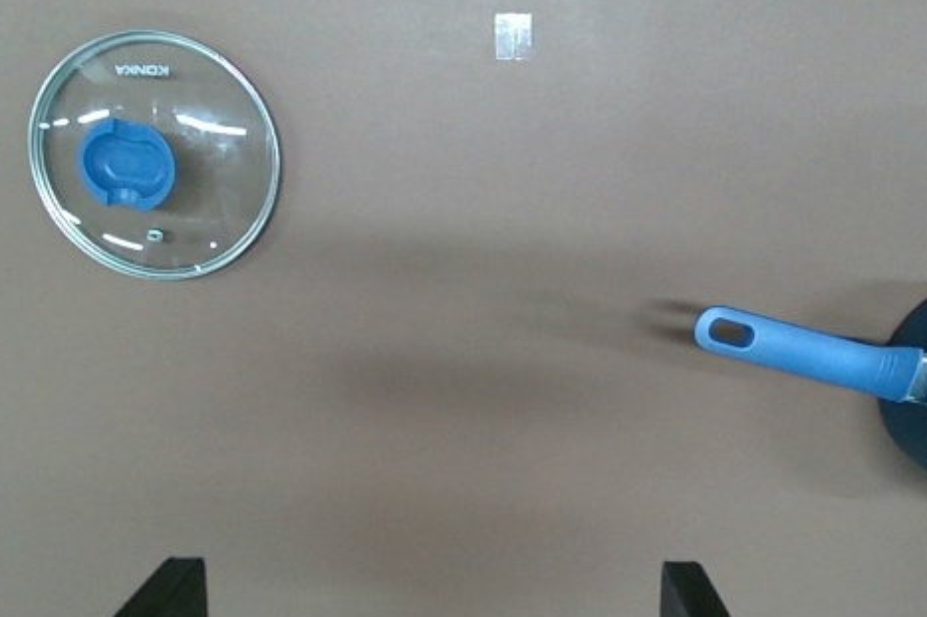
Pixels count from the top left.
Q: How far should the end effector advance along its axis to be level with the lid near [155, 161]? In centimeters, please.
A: 33.4 cm
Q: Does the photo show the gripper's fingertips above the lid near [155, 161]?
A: no
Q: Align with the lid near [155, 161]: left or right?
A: left
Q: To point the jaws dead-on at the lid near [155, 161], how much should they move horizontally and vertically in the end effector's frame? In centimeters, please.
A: 20.1 cm left, 11.2 cm up
